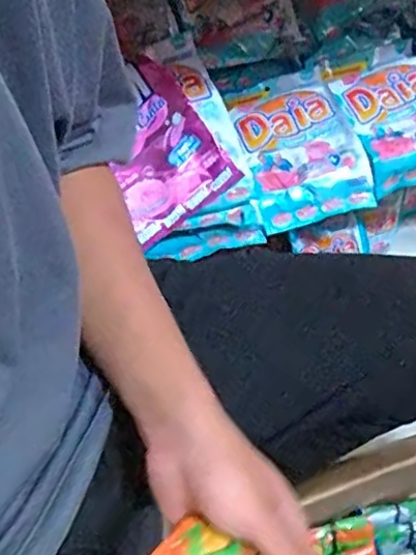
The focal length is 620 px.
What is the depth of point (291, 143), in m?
0.746
